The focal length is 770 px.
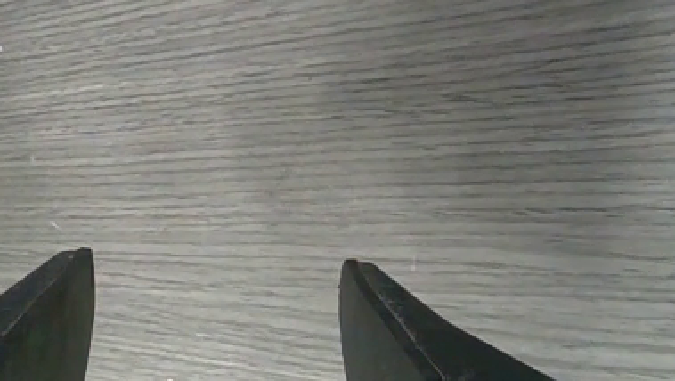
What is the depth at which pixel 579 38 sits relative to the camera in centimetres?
14.9

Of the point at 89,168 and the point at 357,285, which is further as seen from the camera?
the point at 89,168

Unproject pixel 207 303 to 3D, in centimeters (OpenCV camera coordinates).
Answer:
(-3.7, 3.2, 21.3)

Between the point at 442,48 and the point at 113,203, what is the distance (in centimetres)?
10.6

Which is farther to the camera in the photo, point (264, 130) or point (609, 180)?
point (264, 130)

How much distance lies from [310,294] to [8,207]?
0.108m

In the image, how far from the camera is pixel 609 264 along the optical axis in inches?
6.39

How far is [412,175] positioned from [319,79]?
3.0 centimetres

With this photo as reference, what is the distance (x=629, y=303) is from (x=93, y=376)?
166 millimetres

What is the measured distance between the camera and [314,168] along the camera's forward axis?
18.3cm

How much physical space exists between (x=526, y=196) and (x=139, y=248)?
0.109m

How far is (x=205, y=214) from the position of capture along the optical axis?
202 mm

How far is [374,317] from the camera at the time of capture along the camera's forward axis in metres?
0.113

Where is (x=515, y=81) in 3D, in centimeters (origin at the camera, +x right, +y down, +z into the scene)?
(3.4, -2.1, 15.7)

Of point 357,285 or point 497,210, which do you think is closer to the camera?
point 357,285

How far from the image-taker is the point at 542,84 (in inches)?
6.10

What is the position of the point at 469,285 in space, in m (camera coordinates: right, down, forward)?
(0.028, 0.021, 0.177)

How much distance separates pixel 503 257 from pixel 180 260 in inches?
3.47

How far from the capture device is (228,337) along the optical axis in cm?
21.3

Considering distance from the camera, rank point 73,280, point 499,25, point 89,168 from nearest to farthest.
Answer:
point 73,280, point 499,25, point 89,168

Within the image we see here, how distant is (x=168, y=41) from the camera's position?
18.7 centimetres

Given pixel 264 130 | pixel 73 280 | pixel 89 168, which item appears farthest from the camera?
pixel 89 168

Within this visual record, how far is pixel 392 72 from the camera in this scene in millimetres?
166
